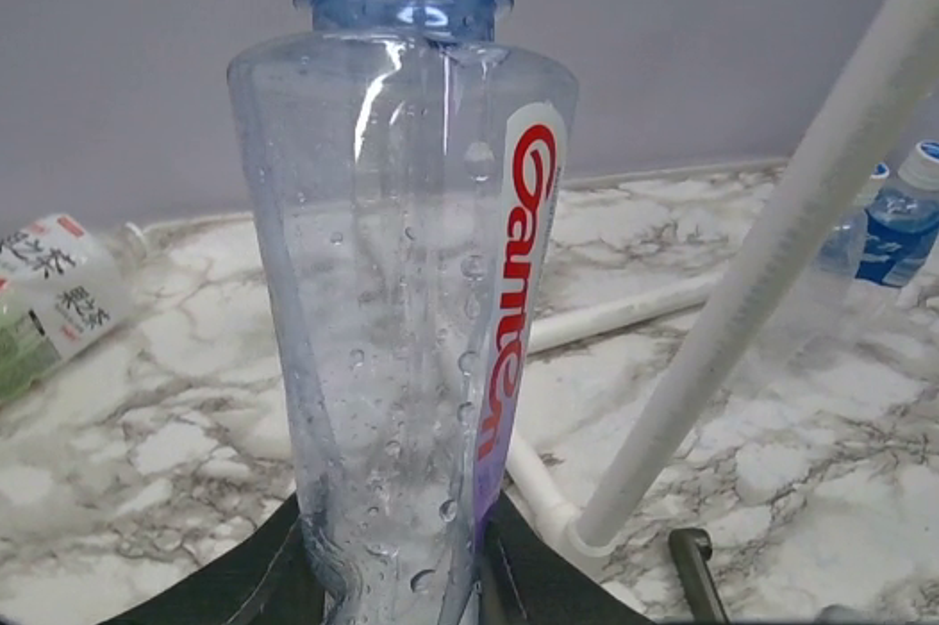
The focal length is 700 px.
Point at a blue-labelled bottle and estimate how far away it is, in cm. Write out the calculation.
Pixel: (905, 213)
Edge pixels: (883, 286), (928, 141)
Size in the image = √((928 − 883)² + (286 − 141)²) = 152 px
Physical size ≈ 11.6 cm
Distance = focal length × physical size ÷ size in the image = 700 × 11.6 ÷ 152 = 53.4 cm
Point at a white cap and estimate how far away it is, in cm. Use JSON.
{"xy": [930, 163], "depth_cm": 48.0}
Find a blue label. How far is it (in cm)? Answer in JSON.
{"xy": [895, 258], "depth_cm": 53.8}
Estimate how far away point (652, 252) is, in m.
0.712
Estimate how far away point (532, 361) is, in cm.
60.6
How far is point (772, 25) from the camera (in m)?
0.706
